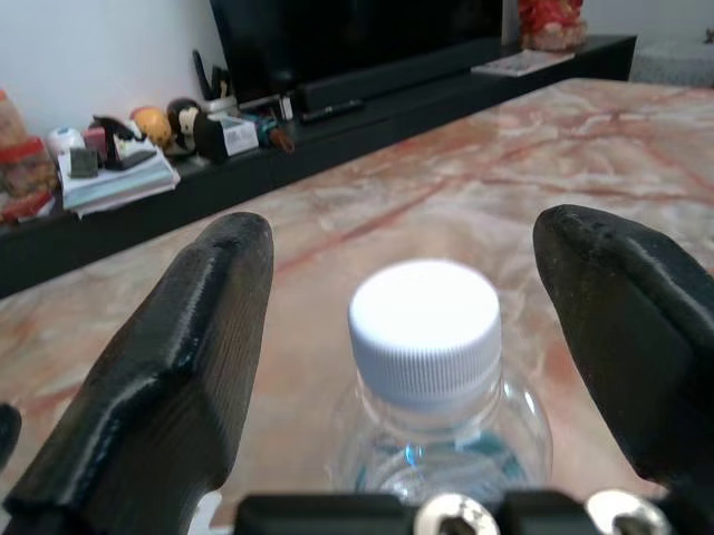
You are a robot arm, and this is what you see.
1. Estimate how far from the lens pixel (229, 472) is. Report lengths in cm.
Roughly 7.4 centimetres.
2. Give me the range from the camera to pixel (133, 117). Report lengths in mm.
Roughly 1274 millimetres.
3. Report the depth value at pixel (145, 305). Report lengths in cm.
Roughly 6.5 centimetres.
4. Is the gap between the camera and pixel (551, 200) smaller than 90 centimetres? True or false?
True.
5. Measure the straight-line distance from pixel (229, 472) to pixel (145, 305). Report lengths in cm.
Roughly 3.1 centimetres.
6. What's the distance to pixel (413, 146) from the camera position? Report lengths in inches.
Roughly 21.4 inches.
